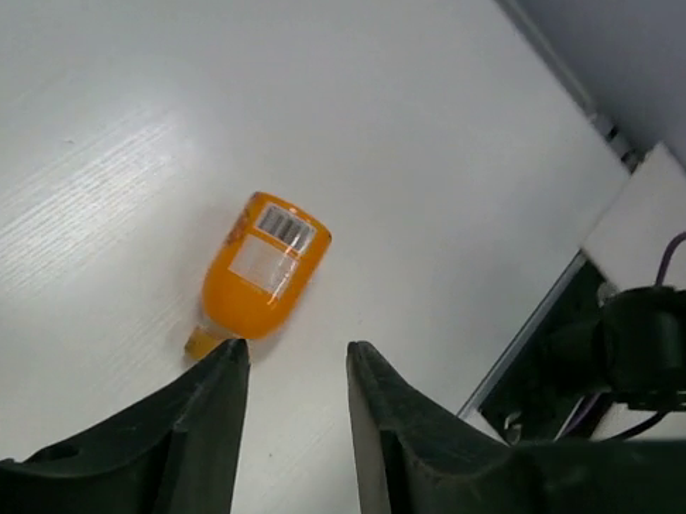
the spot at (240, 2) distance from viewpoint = 18 in
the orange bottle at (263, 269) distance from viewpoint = 14 in
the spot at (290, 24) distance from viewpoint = 19 in
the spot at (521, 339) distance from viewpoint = 19 in
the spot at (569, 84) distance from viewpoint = 24 in
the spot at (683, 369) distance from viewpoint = 14 in
